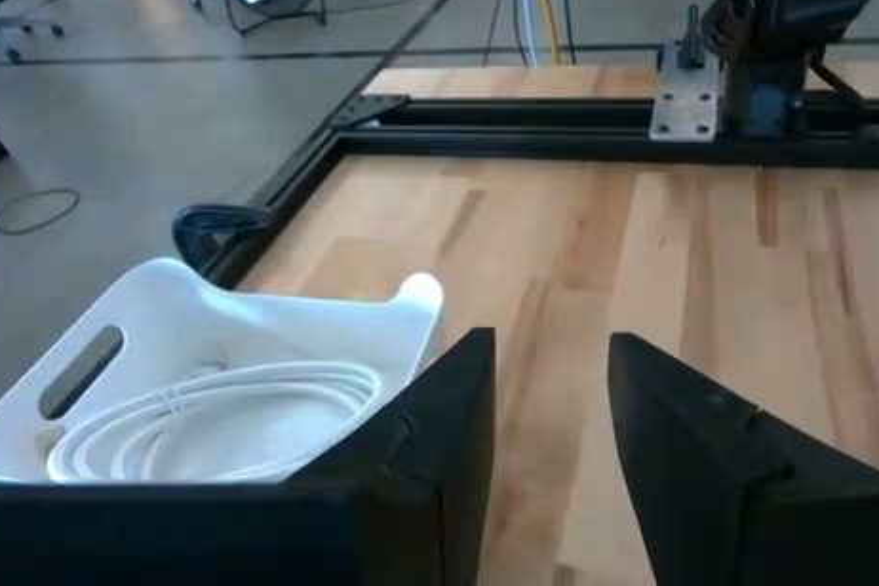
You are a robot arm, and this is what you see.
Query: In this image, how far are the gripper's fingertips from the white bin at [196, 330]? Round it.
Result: roughly 0.33m
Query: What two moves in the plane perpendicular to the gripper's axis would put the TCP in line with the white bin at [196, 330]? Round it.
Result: left by 0.19m, down by 0.12m
